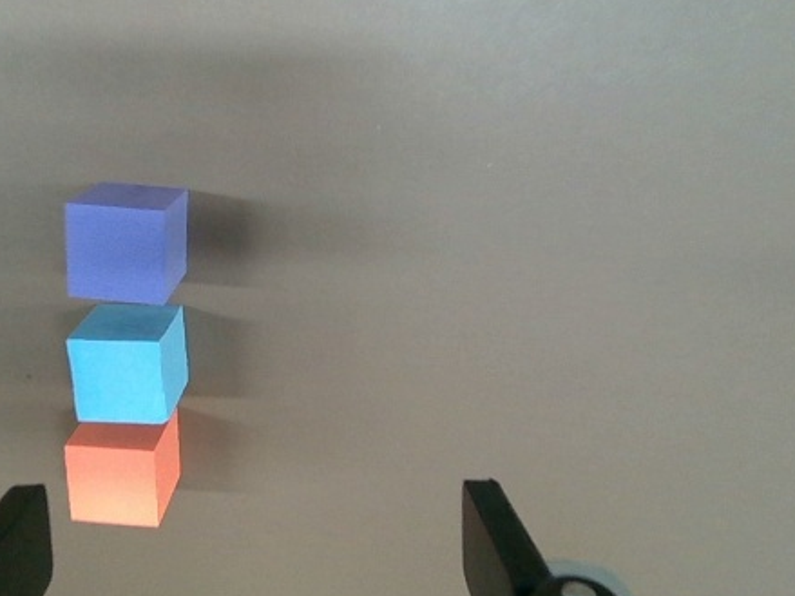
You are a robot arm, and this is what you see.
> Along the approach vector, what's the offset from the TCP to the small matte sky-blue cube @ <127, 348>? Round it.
about 11 inches
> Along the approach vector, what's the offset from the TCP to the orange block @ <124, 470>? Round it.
about 12 inches
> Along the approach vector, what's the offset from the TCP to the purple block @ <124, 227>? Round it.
about 10 inches
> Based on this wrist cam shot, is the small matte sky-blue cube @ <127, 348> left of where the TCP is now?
yes
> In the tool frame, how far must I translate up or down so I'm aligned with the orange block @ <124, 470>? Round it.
down 5 inches
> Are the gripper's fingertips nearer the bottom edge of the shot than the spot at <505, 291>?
yes
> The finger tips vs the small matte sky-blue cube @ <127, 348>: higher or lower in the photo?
lower
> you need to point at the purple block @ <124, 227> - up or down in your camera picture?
up
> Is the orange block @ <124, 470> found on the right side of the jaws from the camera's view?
no
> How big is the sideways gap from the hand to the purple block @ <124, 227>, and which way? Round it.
left 4 inches
